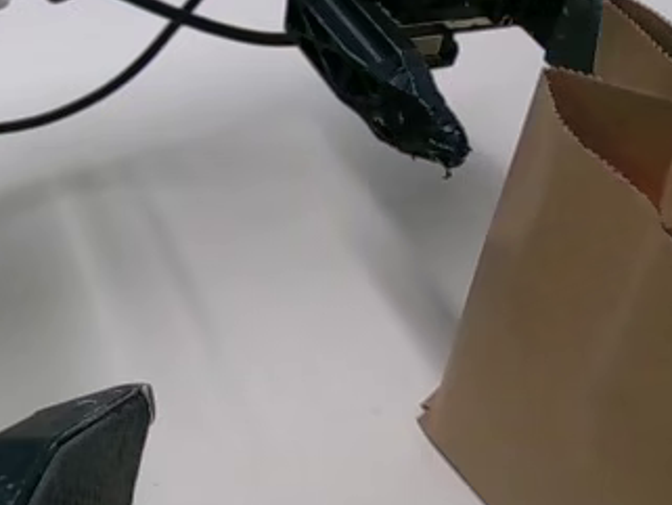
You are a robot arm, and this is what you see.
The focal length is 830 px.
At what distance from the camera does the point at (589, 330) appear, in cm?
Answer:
Approximately 20.7 cm.
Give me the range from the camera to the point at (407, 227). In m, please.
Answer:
Estimated at 0.357 m.
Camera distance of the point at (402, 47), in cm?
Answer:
23.2 cm from the camera.
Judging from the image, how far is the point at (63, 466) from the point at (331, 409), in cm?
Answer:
Roughly 23.6 cm.
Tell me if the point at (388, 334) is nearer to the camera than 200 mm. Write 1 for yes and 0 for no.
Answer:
0
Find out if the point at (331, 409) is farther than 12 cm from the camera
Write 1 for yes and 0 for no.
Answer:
1
